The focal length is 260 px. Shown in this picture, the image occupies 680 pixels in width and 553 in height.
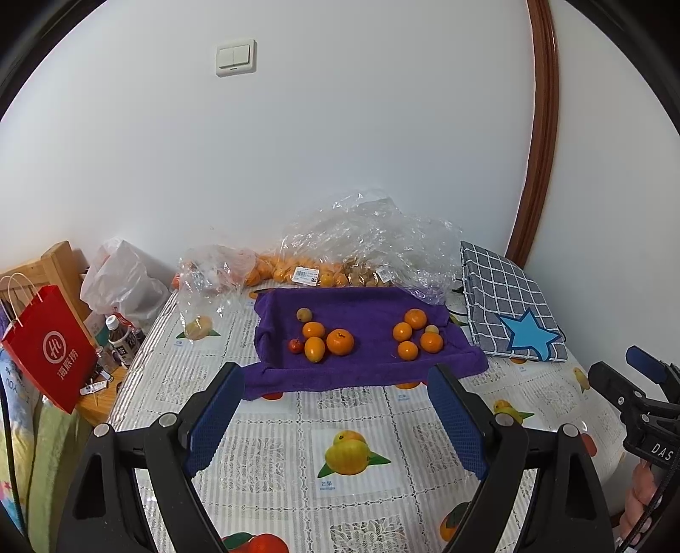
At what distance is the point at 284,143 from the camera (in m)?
0.51

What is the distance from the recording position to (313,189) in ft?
1.89

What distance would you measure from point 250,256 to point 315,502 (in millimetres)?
509

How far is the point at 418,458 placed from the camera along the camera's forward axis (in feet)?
0.88

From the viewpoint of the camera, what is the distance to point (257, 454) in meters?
0.26

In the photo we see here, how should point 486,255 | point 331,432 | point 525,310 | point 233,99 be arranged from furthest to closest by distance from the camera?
point 486,255, point 525,310, point 233,99, point 331,432

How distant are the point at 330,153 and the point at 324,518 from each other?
646 millimetres

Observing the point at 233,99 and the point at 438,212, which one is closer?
the point at 233,99

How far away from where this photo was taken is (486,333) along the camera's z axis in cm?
43.8

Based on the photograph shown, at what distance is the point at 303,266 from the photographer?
1.936 feet

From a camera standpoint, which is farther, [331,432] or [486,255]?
[486,255]

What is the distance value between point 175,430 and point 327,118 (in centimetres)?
60.1

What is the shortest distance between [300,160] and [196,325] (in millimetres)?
414

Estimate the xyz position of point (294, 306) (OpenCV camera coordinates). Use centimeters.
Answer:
(-8.3, 2.2, 50.1)

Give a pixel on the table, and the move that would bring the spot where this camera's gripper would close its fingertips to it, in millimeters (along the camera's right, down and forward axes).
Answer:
(271, 430), offset (-83, 137, 165)

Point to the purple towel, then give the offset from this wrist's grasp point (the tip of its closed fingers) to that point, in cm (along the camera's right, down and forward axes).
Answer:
(366, 370), offset (4.0, 7.0, 22.1)

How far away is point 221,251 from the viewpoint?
20.61 inches

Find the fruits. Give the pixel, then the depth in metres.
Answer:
(315, 349), 0.388 metres

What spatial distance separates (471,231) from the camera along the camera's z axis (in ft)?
2.22

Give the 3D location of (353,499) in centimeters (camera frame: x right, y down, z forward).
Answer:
(1.8, 22.5, 22.5)
